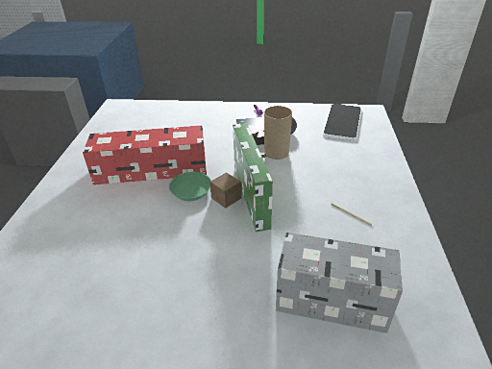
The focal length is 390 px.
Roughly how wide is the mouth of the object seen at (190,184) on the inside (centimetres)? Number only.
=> 8
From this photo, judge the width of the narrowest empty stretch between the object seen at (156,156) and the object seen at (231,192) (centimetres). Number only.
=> 6
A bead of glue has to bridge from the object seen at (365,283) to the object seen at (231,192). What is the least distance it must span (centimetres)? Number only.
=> 17
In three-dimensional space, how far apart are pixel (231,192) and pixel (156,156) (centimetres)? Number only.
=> 16
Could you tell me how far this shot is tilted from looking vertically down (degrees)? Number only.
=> 52
